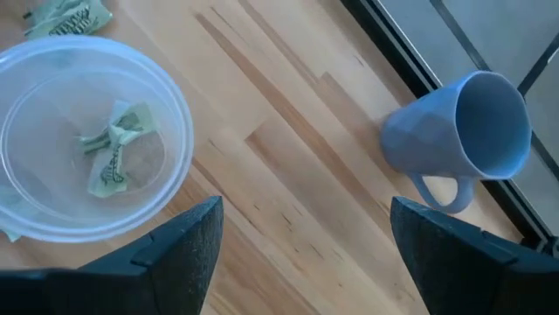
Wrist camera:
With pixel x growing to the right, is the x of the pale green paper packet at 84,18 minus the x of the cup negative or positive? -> negative
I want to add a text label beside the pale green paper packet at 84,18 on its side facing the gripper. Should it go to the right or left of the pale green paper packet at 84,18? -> right
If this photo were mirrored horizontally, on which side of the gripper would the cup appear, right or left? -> left
